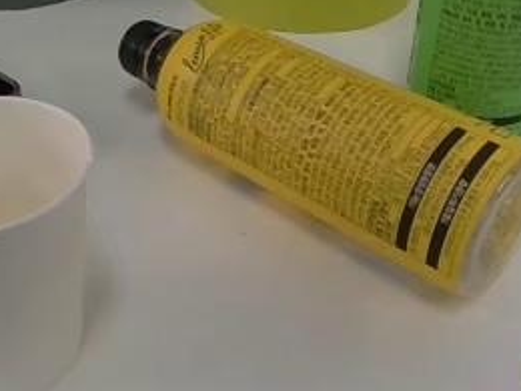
- In photo terms, if a rope tied to the yellow bottle at [451, 201] is pulled leftwards, does the yellow bottle at [451, 201] move away from the centre or toward the centre?
- toward the centre
- Suppose the picture is rotated 270 degrees clockwise. Is the yellow bottle at [451, 201] then in the bottom or top half?
- top
